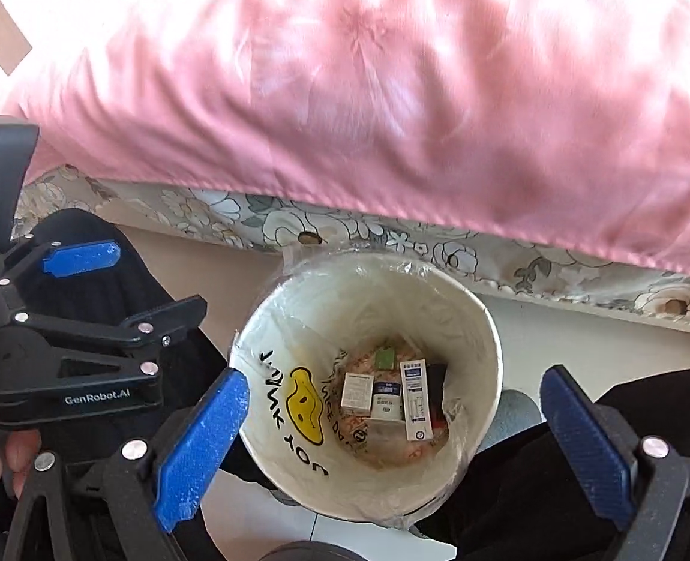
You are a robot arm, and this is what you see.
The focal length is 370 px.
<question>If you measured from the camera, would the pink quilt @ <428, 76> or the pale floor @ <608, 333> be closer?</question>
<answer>pink quilt</answer>
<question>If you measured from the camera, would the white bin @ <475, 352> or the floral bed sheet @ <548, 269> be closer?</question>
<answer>floral bed sheet</answer>
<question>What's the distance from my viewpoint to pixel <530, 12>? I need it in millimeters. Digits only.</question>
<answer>120</answer>
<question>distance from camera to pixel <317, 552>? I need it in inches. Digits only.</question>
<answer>18.4</answer>
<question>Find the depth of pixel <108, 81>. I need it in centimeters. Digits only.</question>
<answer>22.2</answer>
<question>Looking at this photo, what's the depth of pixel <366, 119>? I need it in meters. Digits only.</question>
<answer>0.186</answer>
